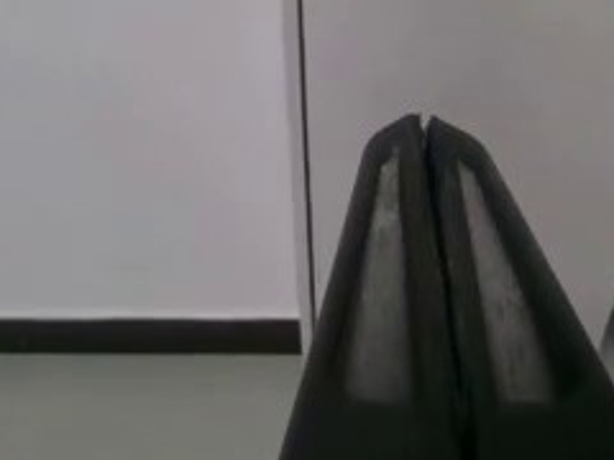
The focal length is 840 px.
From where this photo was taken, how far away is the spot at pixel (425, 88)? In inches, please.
18.5 inches

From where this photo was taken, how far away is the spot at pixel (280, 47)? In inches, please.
29.7 inches

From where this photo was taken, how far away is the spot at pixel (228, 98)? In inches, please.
31.8 inches

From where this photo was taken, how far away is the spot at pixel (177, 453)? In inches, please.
39.5 inches

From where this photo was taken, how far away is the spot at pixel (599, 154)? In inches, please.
20.1 inches

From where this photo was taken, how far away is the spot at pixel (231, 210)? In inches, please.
36.1 inches

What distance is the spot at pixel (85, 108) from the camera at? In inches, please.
32.5 inches

